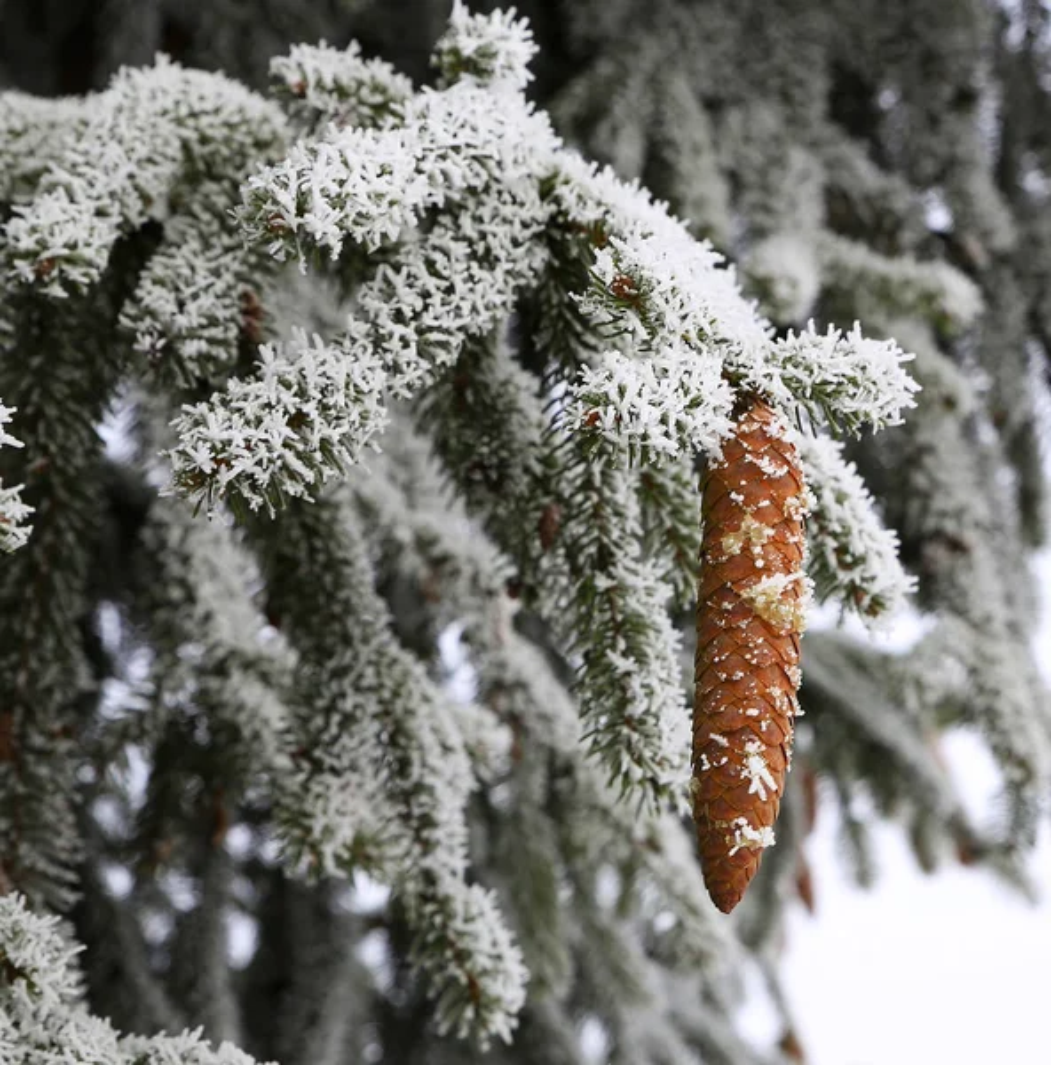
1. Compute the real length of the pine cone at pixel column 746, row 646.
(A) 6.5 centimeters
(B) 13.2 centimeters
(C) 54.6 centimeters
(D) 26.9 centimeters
(B) 13.2 centimeters
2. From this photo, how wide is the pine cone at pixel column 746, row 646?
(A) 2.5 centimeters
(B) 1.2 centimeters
(A) 2.5 centimeters
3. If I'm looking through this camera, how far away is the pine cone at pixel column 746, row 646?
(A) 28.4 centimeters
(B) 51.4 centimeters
(B) 51.4 centimeters
